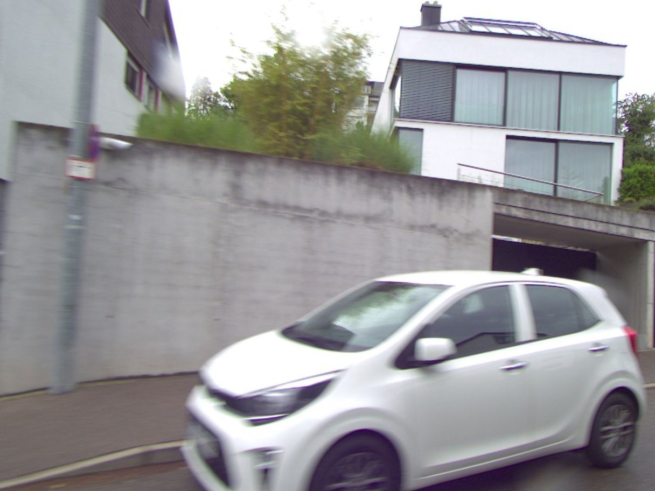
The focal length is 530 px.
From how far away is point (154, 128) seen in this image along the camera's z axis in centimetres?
765

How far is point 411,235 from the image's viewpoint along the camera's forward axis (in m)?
8.45

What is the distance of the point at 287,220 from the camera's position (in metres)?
7.37

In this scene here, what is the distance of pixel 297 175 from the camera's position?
746cm

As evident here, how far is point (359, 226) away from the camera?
7.93 meters

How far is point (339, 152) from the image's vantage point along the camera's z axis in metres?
8.74

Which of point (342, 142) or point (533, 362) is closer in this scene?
point (533, 362)

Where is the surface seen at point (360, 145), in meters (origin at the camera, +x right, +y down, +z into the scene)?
(0.55, -1.62, 8.99)

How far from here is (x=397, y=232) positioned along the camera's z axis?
27.3 feet

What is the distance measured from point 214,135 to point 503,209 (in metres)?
5.17

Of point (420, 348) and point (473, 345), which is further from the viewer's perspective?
point (473, 345)

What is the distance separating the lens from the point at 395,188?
8.29 meters

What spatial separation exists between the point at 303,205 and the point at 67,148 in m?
2.96

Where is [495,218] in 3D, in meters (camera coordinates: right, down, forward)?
(3.18, -0.49, 9.94)

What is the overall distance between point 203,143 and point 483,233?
490 cm

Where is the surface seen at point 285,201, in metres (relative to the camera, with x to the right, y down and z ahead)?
(-0.57, -0.59, 7.41)

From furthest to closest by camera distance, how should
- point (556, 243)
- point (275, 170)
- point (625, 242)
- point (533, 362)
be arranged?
point (556, 243) > point (625, 242) > point (275, 170) > point (533, 362)

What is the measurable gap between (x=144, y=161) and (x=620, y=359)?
543 centimetres

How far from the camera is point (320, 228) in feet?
25.1

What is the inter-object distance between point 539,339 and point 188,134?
5.53 m

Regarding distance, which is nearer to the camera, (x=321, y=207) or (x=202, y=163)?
(x=202, y=163)

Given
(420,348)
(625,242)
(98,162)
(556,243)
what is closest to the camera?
(420,348)

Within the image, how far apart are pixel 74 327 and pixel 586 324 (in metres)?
5.23
